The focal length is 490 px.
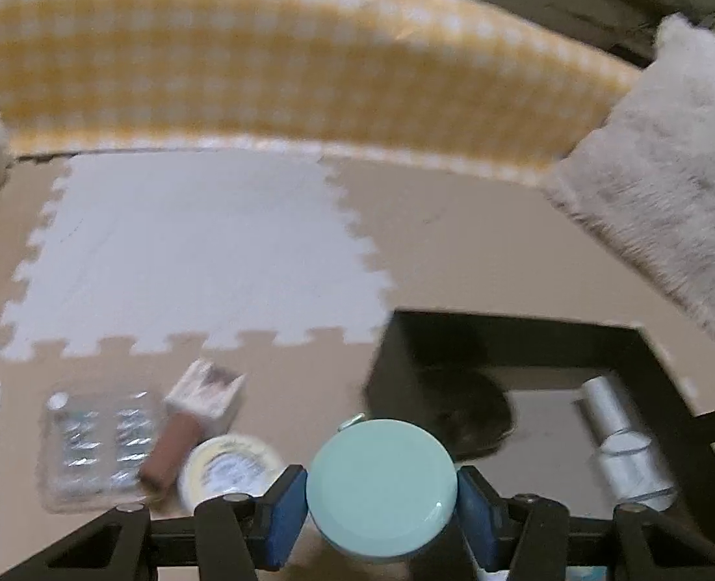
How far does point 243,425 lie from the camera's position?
257mm

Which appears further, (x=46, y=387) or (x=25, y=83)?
(x=25, y=83)

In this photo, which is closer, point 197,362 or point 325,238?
point 197,362

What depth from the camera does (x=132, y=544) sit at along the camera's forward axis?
2.93 inches

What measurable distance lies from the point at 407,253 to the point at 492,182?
25.9 centimetres

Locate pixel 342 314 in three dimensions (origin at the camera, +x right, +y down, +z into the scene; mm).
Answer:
(-11, 17, 347)

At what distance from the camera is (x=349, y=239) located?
42.7 cm

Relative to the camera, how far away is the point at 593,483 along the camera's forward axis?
0.892 ft

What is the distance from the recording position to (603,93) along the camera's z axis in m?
0.555

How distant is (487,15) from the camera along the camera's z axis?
1.563 ft

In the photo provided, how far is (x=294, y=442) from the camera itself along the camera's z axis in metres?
0.256

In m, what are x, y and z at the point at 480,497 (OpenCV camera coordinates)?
(0.032, 0.052, 0.113)

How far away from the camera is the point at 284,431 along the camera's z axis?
0.853 feet

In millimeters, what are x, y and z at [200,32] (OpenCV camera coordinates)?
(-151, -253, 404)

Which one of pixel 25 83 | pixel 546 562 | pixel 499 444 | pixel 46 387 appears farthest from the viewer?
pixel 25 83

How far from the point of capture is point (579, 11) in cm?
157.6

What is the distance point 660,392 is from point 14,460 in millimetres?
402

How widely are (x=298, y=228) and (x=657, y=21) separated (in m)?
2.129

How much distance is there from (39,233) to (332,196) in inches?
11.03

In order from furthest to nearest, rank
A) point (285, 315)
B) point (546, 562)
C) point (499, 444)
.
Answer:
point (285, 315)
point (499, 444)
point (546, 562)

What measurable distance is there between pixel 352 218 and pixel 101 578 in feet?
1.358

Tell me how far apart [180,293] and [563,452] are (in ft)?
0.936

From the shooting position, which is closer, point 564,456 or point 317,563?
point 317,563
